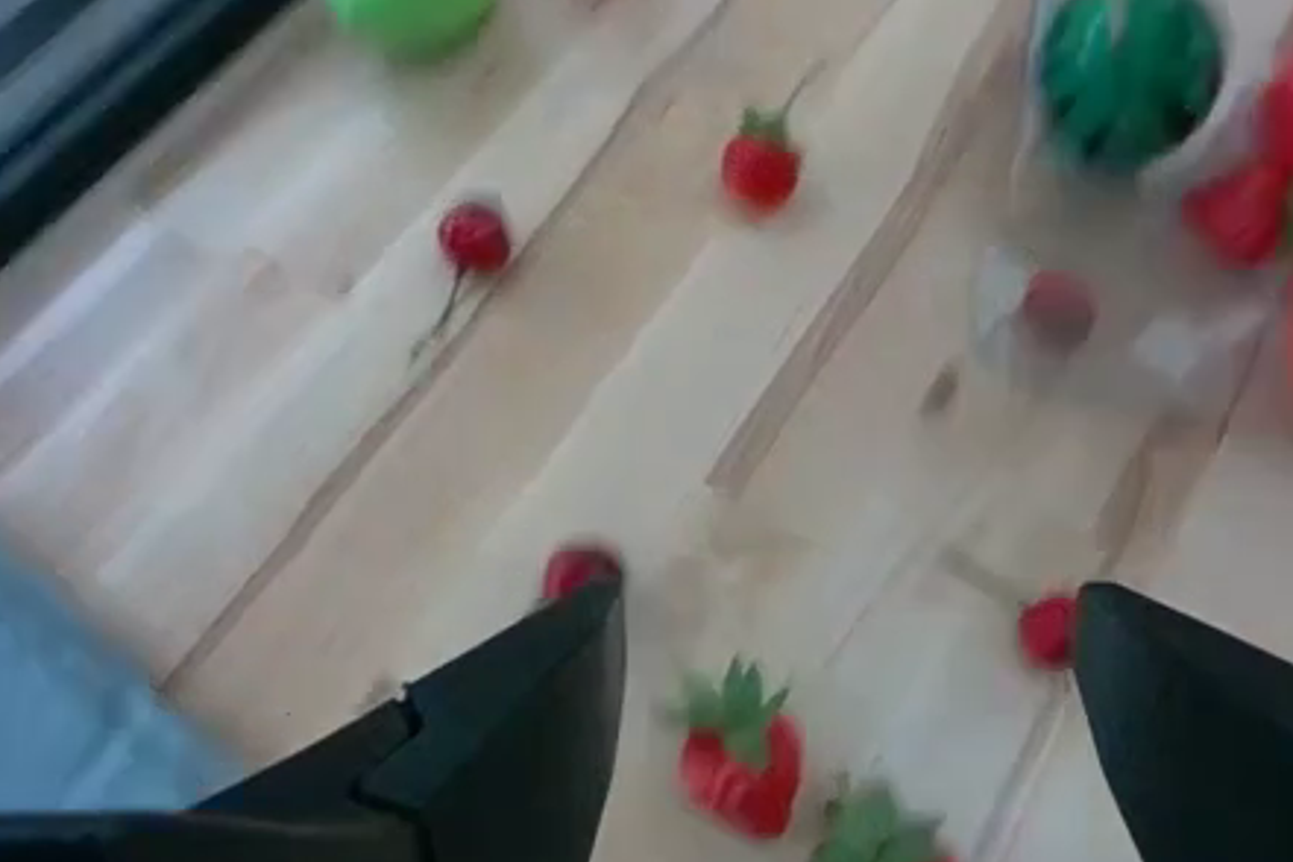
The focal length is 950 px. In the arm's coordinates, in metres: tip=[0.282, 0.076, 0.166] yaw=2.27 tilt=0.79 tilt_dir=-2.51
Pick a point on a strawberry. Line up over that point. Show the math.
Strawberry: at (743, 752)
Going straight down, the gripper lands at: (770, 767)
Offset right in the picture ≈ -0.007 m
Offset up in the picture ≈ 0.003 m
Picture right, in the arm's axes = (cos(yaw), sin(yaw)) = (cos(2.27), sin(2.27)) = (-0.644, 0.765)
Picture up, in the arm's axes = (-sin(yaw), cos(yaw)) = (-0.765, -0.644)
Move = offset right × picture right + offset up × picture up = -0.007 × (-0.644, 0.765) + 0.003 × (-0.765, -0.644) = (0.002, -0.007) m
New position = tip + move = (0.282, 0.076) + (0.002, -0.007) = (0.284, 0.069) m
Distance to move = √(0.002² + (-0.007)²) = 0.007 m
Lined up to begin with (within 0.02 m)? 0.007 < 0.02, so yes
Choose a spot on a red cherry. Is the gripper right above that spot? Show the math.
Red cherry: at (587, 561)
Going straight down, the gripper lands at: (770, 767)
Offset right in the picture ≈ -0.049 m
Offset up in the picture ≈ 0.055 m
Picture right, in the arm's axes = (cos(yaw), sin(yaw)) = (cos(2.27), sin(2.27)) = (-0.644, 0.765)
Picture up, in the arm's axes = (-sin(yaw), cos(yaw)) = (-0.765, -0.644)
Move = offset right × picture right + offset up × picture up = -0.049 × (-0.644, 0.765) + 0.055 × (-0.765, -0.644) = (-0.011, -0.073) m
New position = tip + move = (0.282, 0.076) + (-0.011, -0.073) = (0.271, 0.003) m
Distance to move = √((-0.011)² + (-0.073)²) = 0.074 m
Lined up (within 0.02 m)? 0.074 ≥ 0.02, so no
